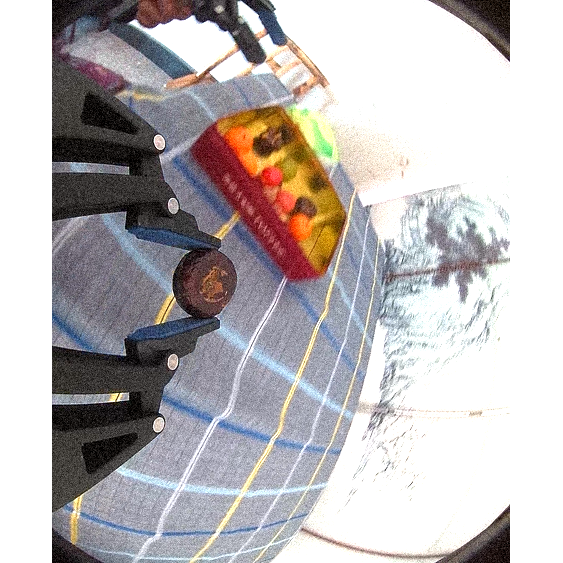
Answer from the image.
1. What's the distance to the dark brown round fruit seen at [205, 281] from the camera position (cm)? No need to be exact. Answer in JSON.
{"value_cm": 11}
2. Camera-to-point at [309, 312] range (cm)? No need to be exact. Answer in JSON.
{"value_cm": 34}
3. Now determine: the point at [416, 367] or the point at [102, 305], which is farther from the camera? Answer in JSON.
{"value": "point at [416, 367]"}
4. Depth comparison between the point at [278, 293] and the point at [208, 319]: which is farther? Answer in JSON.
{"value": "point at [278, 293]"}
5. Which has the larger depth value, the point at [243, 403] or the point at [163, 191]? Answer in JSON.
{"value": "point at [243, 403]"}
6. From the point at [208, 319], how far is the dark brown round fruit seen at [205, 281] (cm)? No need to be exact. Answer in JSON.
{"value_cm": 2}
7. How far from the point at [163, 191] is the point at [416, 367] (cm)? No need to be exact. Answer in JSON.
{"value_cm": 73}
